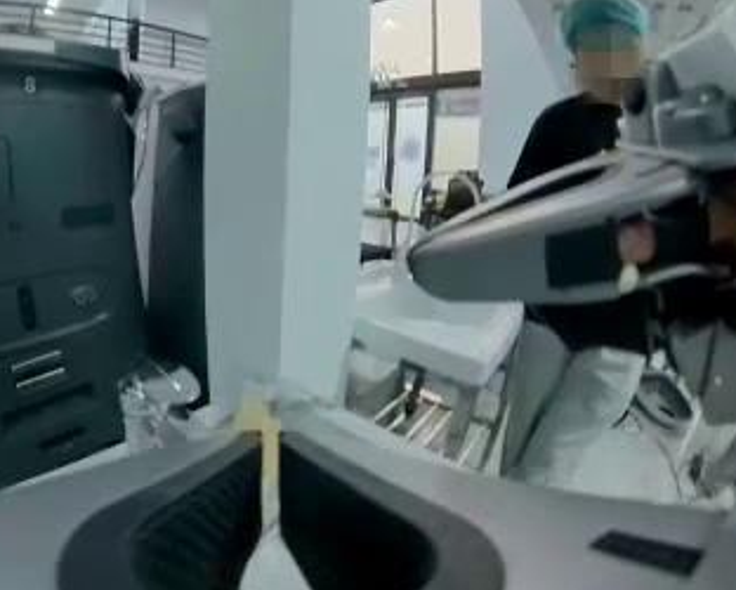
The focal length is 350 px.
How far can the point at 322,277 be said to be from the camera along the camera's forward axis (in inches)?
23.66

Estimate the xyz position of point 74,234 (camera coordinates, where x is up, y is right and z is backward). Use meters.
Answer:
(0.101, -0.523, -0.494)

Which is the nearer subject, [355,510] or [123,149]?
[355,510]

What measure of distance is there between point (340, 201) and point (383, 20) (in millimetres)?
5922

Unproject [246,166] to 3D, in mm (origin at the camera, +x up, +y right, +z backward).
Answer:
(207, -189, -522)

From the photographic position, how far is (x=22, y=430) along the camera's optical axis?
45.9cm

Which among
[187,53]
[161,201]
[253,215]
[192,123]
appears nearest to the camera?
[253,215]

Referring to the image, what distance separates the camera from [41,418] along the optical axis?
49.4 cm

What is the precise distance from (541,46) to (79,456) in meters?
4.346

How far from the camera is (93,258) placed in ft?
1.771

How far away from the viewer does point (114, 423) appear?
2.142 ft

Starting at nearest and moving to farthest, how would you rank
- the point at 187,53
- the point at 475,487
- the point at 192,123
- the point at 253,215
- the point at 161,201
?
1. the point at 475,487
2. the point at 253,215
3. the point at 192,123
4. the point at 161,201
5. the point at 187,53

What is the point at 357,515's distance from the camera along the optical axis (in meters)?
0.078

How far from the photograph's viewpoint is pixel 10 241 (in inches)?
15.41

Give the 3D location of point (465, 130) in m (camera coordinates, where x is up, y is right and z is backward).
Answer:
(2.266, 1.459, -4.808)

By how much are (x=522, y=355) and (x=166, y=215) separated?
102.2 cm

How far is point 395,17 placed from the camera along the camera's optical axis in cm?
466.7

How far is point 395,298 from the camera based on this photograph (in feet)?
3.251

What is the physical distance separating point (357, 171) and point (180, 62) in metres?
5.603

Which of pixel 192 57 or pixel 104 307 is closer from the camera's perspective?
pixel 104 307

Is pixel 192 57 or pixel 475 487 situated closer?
pixel 475 487

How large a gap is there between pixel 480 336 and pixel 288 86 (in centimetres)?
57.3

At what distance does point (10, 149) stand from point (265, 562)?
715 mm
